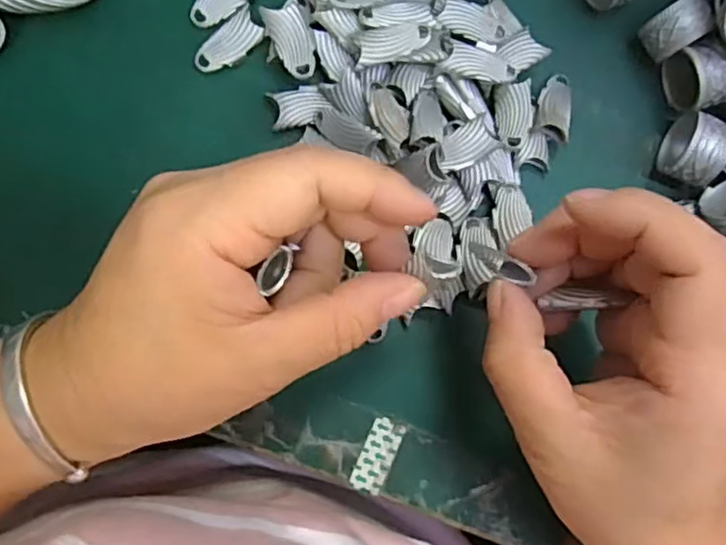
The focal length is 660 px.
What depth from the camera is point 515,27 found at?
26.4 cm

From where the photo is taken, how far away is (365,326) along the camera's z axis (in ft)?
0.641

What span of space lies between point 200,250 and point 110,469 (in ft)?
0.493

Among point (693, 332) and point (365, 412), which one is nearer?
point (693, 332)

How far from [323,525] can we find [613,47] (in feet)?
0.735

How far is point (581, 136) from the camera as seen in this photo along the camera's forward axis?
272mm

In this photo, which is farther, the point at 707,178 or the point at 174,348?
the point at 707,178

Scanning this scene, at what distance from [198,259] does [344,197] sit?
4.2 cm

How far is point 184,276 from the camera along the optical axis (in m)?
0.170

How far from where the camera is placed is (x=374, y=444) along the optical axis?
25.8 cm

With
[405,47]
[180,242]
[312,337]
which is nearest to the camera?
[180,242]

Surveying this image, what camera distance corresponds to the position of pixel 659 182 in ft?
0.901

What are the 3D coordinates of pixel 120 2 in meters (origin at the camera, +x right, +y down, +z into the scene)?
(-0.095, -0.106, 0.255)

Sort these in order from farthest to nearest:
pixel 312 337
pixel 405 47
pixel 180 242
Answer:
1. pixel 405 47
2. pixel 312 337
3. pixel 180 242

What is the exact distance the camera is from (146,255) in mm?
170

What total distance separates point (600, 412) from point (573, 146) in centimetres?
12.3

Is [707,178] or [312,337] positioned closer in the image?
[312,337]

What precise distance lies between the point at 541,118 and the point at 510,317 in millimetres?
96

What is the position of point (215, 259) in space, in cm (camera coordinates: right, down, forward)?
(-3.8, -0.4, 17.2)

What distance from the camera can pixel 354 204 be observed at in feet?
0.601

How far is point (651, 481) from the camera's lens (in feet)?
0.607

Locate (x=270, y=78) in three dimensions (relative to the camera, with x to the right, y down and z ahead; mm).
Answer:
(-37, -77, 259)

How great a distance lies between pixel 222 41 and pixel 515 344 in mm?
161
